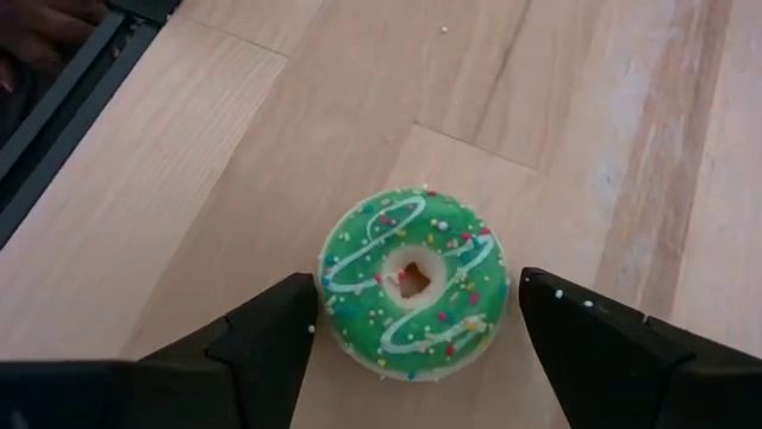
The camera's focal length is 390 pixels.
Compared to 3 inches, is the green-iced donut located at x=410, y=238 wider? no
